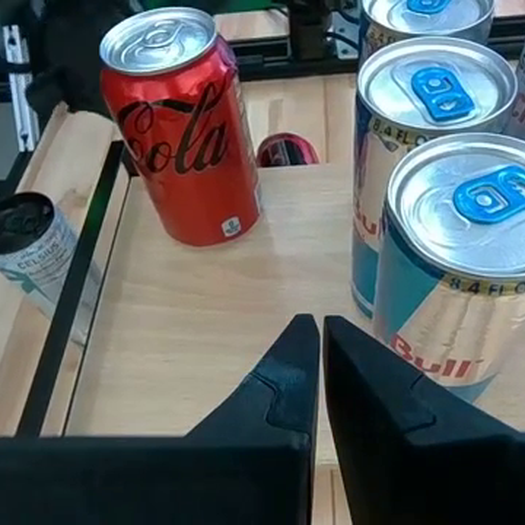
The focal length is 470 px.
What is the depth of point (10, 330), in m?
0.452
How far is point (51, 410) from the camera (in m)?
0.216
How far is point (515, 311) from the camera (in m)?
0.126
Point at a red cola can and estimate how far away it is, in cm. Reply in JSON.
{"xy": [171, 86], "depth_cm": 20.5}
